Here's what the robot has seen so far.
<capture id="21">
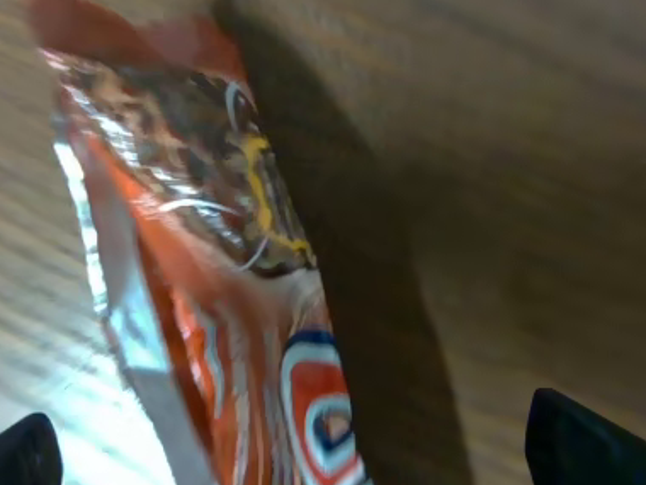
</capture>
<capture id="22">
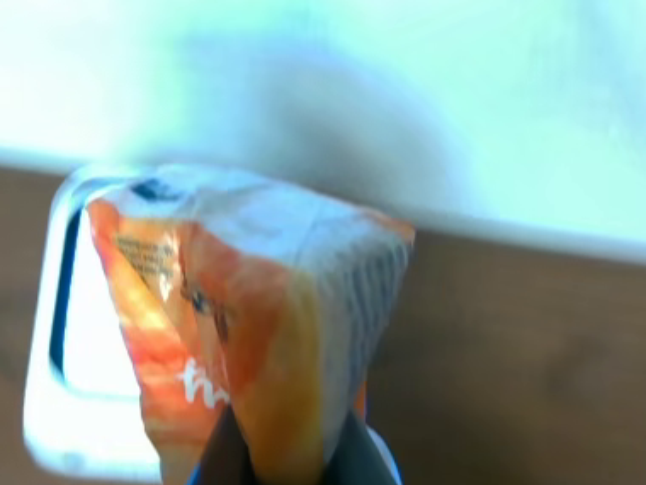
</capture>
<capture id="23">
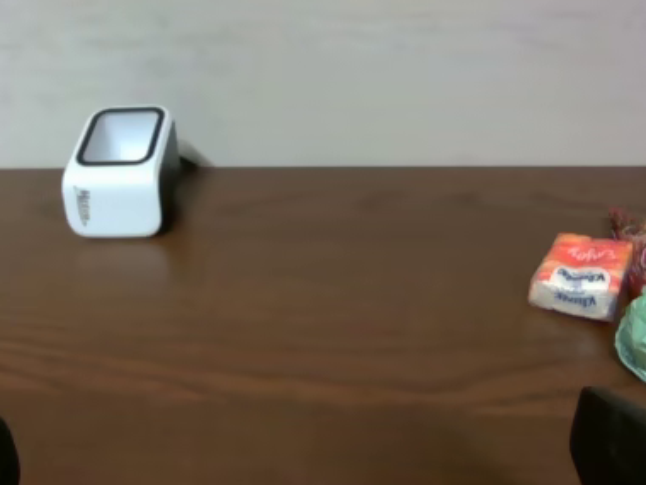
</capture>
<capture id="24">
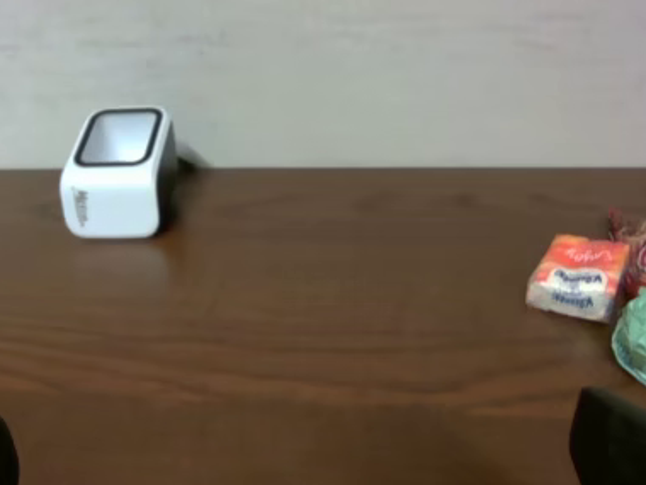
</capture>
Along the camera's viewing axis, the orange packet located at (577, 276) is 38.3 cm out.
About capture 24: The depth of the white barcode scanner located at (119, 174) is 46.6 cm.
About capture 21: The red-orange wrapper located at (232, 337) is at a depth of 10.7 cm.
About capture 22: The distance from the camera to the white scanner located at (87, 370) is 21.5 cm.
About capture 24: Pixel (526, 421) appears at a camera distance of 31.3 cm.
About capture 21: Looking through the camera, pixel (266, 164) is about 10.5 cm away.
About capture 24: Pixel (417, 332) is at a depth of 37.8 cm.
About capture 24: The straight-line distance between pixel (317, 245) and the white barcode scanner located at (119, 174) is 18.1 cm.
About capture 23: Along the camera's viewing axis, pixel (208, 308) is 40.2 cm out.
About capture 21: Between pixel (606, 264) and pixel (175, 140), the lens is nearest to pixel (175, 140).
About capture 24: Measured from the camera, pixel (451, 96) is 57.6 cm away.
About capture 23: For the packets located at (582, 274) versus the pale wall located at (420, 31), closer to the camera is the packets.
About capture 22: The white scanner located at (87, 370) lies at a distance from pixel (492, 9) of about 21.8 cm.
